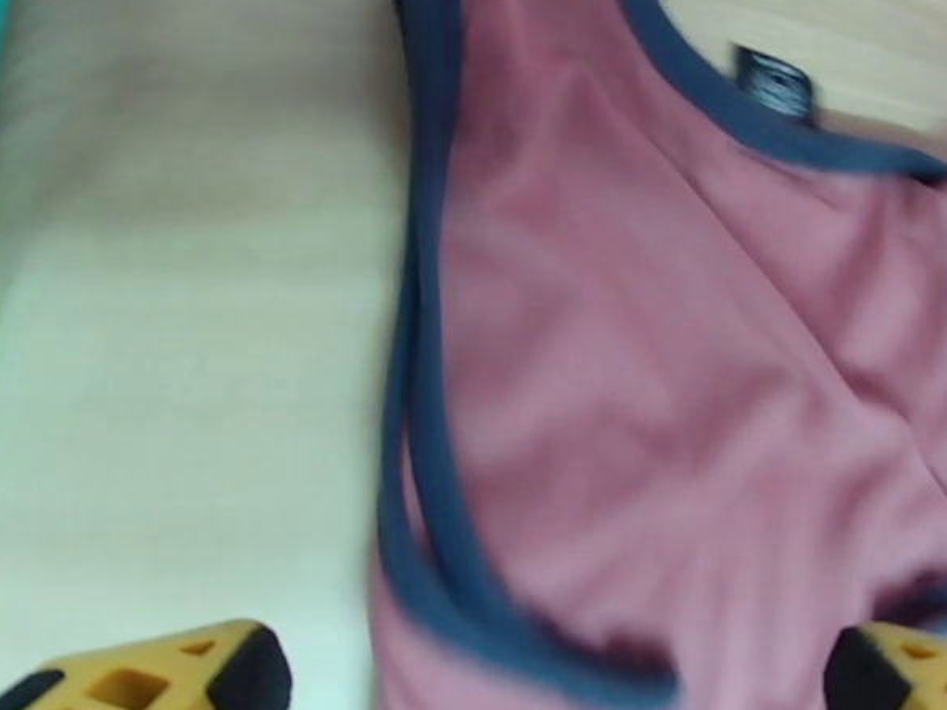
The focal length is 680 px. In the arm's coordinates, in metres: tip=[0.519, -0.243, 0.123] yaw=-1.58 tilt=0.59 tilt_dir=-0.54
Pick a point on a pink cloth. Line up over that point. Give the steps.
Pink cloth: pixel (709, 341)
Going straight down, the gripper lands at: (440, 519)
Gap right in the picture ≈ 0.093 m
Gap up in the picture ≈ 0.052 m
Picture right, in the arm's axes = (cos(yaw), sin(yaw)) = (cos(-1.58), sin(-1.58)) = (-0.009, -1.000)
Picture up, in the arm's axes = (-sin(yaw), cos(yaw)) = (1.000, -0.009)
Move = gap right × picture right + gap up × picture up = 0.093 × (-0.009, -1.000) + 0.052 × (1.000, -0.009) = (0.051, -0.093) m
Target = tip + move = (0.519, -0.243) + (0.051, -0.093) = (0.570, -0.336) m
Length of the move = √(0.051² + (-0.093)²) = 0.106 m
Lined up before moving (within 0.02 m)? 0.106 ≥ 0.02, so no
